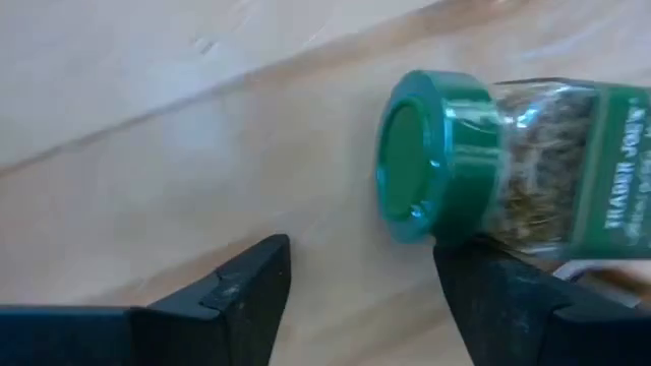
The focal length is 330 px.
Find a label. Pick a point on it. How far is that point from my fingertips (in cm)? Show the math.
Where the fingertips would meet: pixel (358, 243), depth: about 11.0 cm
Label: pixel (611, 227), depth: about 7.2 cm
Ahead = object depth - fingertip depth = 7.2 - 11.0 = -3.8 cm
Right of the fingertips: about 5.3 cm
Down from the fingertips: about -1.0 cm
Straight-line distance = sqrt(ahead^2 + right^2 + down^2) = sqrt((-3.8)^2 + 5.3^2 + (-1.0)^2) = 6.6 cm
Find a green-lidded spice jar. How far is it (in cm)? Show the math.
Location: (514, 158)
Edge pixels: (511, 246), (521, 81)
Span in pixels = sqrt((521 - 511)^2 + (246 - 81)^2) = 165 px
Actual span: about 3.9 cm
Distance = focal length * actual span / span in pixels = 330 * 3.9 / 165 = 7.8 cm
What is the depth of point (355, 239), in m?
0.107
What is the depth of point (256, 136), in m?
0.098
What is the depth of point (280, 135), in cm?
9.9
